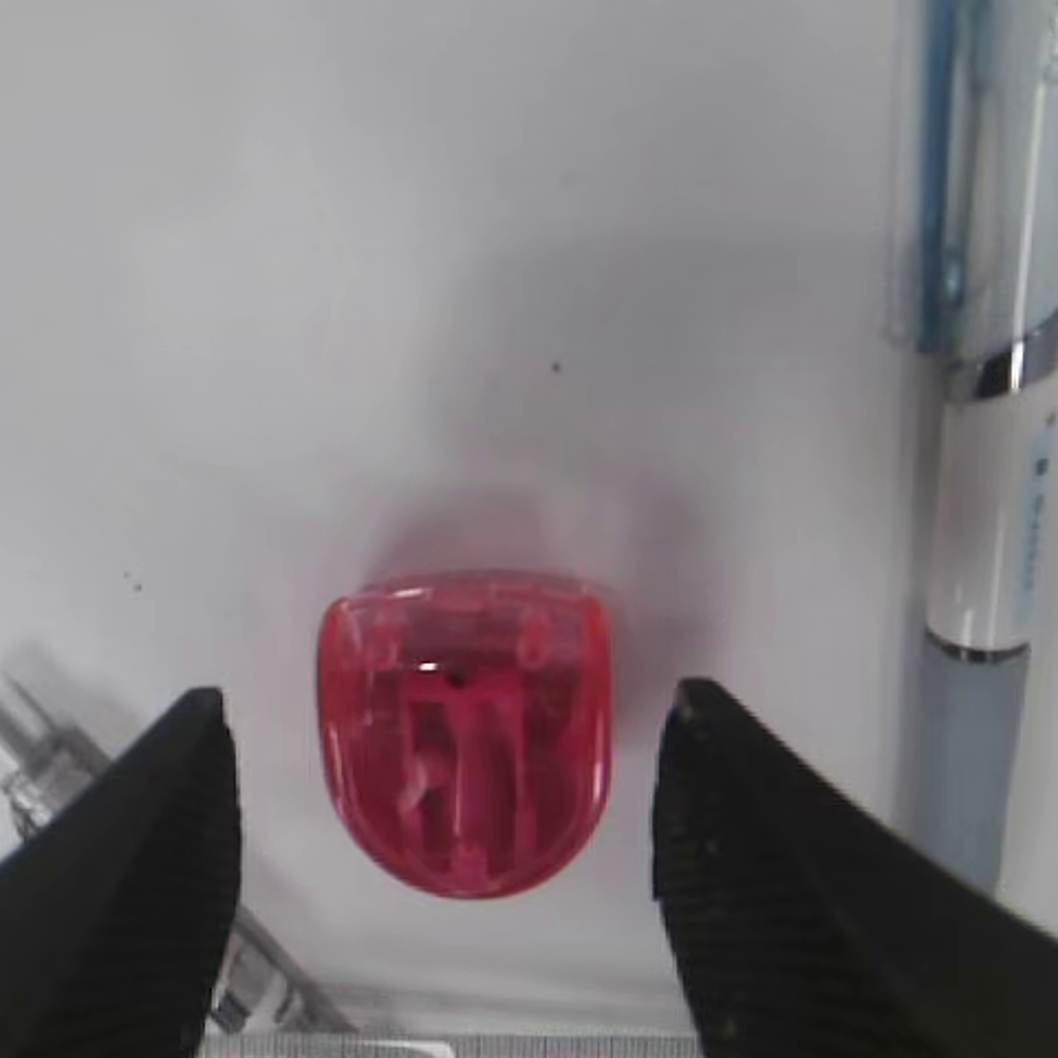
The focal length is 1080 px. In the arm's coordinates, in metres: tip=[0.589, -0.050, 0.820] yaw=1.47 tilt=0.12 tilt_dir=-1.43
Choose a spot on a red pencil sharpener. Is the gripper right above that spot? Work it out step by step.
Red pencil sharpener: at (461, 682)
Where the gripper would land: (448, 658)
Offset right in the image ≈ 0.002 m
Offset up in the image ≈ -0.003 m
Image right, in the arm's axes = (cos(yaw), sin(yaw)) = (cos(1.47), sin(1.47)) = (0.101, 0.995)
Image up, in the arm's axes = (-sin(yaw), cos(yaw)) = (-0.995, 0.101)
Move = offset right · image right + offset up · image up = 0.002 · (0.101, 0.995) + (-0.003) · (-0.995, 0.101) = (0.003, 0.002) m
Target = tip + move = (0.589, -0.050) + (0.003, 0.002) = (0.592, -0.048) m
Distance to move = √(0.003² + 0.002²) = 0.004 m
Lined up (within 0.02 m)? 0.004 < 0.02, so yes
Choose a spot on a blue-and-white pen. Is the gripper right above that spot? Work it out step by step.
Blue-and-white pen: at (1030, 49)
Where the gripper would land: (448, 658)
Offset right in the image ≈ 0.055 m
Offset up in the image ≈ 0.068 m
Image right, in the arm's axes = (cos(yaw), sin(yaw)) = (cos(1.47), sin(1.47)) = (0.101, 0.995)
Image up, in the arm's axes = (-sin(yaw), cos(yaw)) = (-0.995, 0.101)
Move = offset right · image right + offset up · image up = 0.055 · (0.101, 0.995) + 0.068 · (-0.995, 0.101) = (-0.062, 0.062) m
Target = tip + move = (0.589, -0.050) + (-0.062, 0.062) = (0.527, 0.012) m
Distance to move = √((-0.062)² + 0.062²) = 0.088 m
Lined up (within 0.02 m)? 0.088 ≥ 0.02, so no
